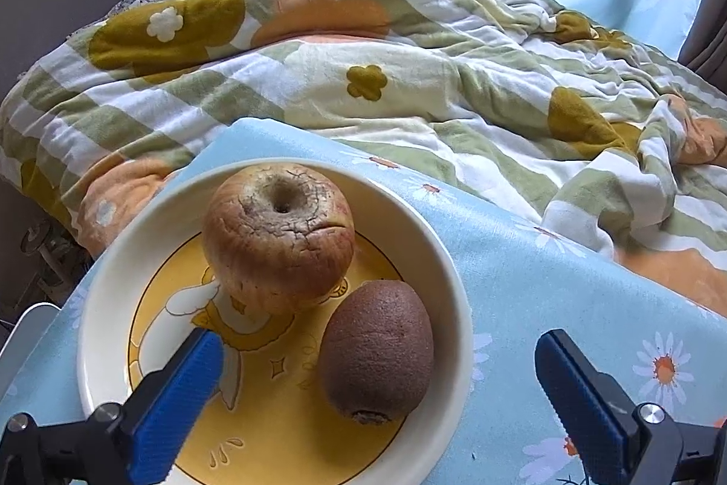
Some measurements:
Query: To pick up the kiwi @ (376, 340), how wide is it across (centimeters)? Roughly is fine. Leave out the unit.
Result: 5
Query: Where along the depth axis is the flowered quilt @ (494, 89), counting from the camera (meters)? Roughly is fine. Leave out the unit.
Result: 0.55
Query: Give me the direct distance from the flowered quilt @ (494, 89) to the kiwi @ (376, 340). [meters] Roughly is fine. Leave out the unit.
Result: 0.52
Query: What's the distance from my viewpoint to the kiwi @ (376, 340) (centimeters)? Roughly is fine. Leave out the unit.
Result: 14
